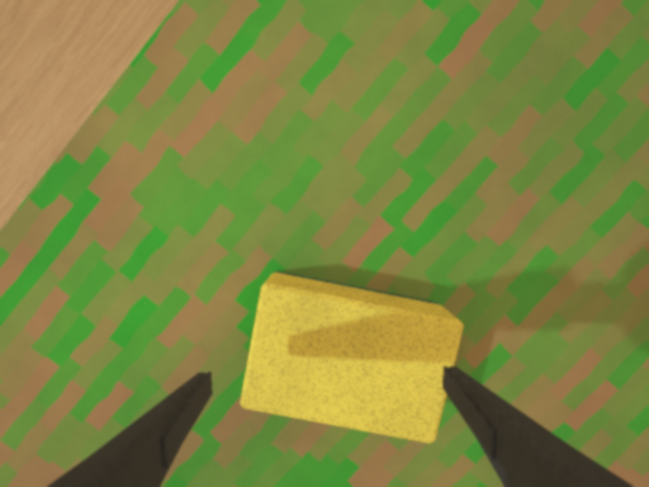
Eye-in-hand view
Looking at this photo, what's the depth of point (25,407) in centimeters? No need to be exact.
21
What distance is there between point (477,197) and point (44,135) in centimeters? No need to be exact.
133
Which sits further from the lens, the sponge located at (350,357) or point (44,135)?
point (44,135)
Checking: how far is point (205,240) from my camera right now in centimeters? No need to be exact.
20
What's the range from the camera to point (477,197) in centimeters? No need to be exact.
20
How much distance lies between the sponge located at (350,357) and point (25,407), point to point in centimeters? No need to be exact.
22
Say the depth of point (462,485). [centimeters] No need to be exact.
22
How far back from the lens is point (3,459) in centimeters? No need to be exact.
22
